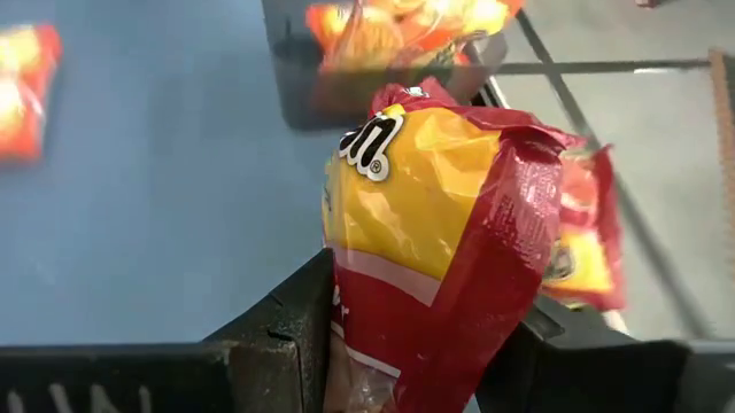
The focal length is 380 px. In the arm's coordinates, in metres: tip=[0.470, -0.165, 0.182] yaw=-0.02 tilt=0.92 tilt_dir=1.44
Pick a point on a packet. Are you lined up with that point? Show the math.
Packet: pixel (29, 44)
Spot straight below the gripper: (403, 268)
Gap right in the image ≈ -0.264 m
Gap up in the image ≈ 0.219 m
Image right, in the arm's axes = (cos(yaw), sin(yaw)) = (cos(-0.02), sin(-0.02)) = (1.000, -0.020)
Image up, in the arm's axes = (-sin(yaw), cos(yaw)) = (0.020, 1.000)
Move = gap right × image right + gap up × image up = -0.264 × (1.000, -0.020) + 0.219 × (0.020, 1.000) = (-0.260, 0.224) m
New position = tip + move = (0.470, -0.165) + (-0.260, 0.224) = (0.210, 0.059) m
Distance to move = √((-0.260)² + 0.224²) = 0.343 m
Lined up (within 0.02 m)? 0.343 ≥ 0.02, so no
